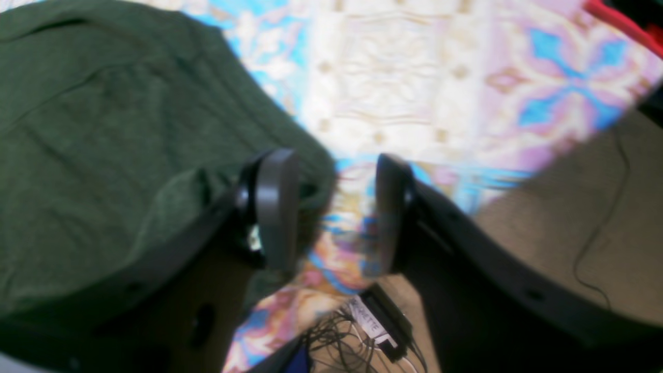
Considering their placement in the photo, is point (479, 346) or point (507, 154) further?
point (507, 154)

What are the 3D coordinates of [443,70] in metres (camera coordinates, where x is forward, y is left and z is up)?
(0.154, -0.061, 0.063)

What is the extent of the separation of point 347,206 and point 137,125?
0.477 ft

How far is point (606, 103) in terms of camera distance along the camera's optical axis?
13.8 centimetres

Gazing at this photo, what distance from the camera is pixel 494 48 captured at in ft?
0.483

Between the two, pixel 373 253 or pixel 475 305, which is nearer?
pixel 475 305

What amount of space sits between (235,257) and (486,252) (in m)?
0.068

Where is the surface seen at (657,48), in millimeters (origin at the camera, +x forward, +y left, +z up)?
(131, -155, 66)

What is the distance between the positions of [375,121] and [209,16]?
0.418 feet

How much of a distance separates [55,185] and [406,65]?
0.817 feet

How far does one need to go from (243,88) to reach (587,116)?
0.188 metres

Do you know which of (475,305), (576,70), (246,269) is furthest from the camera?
(576,70)

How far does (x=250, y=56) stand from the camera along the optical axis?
0.178 m

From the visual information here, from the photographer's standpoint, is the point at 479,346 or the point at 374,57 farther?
the point at 374,57

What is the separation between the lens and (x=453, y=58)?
152 millimetres

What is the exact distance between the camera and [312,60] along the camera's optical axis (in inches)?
6.68

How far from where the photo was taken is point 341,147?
17.1cm

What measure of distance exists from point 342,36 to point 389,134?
0.063 meters

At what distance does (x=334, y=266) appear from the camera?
17.9 centimetres

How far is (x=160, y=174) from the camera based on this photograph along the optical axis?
18.2 centimetres

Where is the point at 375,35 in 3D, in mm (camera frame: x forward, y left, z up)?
(160, -25, 85)

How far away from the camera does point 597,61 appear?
0.451 feet

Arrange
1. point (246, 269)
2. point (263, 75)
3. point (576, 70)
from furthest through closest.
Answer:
point (263, 75)
point (576, 70)
point (246, 269)
